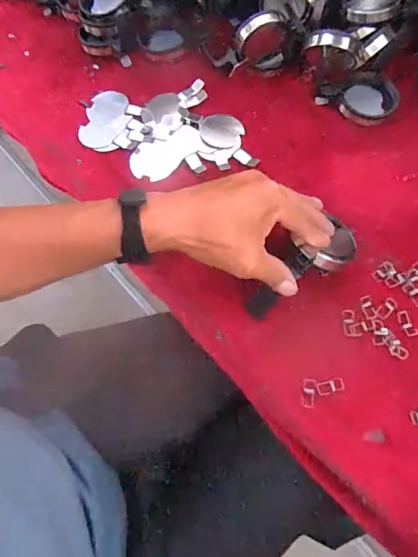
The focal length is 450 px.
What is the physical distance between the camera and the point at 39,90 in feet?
1.928

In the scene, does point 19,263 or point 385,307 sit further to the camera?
point 385,307

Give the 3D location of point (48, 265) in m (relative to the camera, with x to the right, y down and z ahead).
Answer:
(-0.132, -0.013, 0.369)

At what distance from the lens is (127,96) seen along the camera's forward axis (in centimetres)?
53.8

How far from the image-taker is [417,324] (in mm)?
448

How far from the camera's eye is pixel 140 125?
519 mm

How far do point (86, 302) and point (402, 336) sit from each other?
1.391 ft

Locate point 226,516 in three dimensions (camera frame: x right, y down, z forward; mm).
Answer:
(16, 234, 506)

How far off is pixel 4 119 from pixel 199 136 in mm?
314

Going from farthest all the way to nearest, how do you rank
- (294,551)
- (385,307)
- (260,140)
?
(294,551)
(260,140)
(385,307)

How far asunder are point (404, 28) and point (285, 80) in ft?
0.492

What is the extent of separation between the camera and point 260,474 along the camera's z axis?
0.515 metres

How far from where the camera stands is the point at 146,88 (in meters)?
0.540

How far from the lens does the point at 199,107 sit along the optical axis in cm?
52.5

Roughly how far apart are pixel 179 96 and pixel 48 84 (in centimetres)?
20.3

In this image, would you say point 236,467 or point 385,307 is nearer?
point 385,307

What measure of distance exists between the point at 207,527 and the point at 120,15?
60.3 cm

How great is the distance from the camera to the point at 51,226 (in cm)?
35.9

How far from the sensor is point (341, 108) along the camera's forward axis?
52.1 centimetres

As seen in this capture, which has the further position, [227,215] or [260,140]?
[260,140]

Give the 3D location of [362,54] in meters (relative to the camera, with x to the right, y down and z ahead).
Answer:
(0.180, -0.263, 0.489)

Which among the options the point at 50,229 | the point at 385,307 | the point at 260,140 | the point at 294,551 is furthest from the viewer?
the point at 294,551

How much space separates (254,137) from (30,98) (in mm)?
324
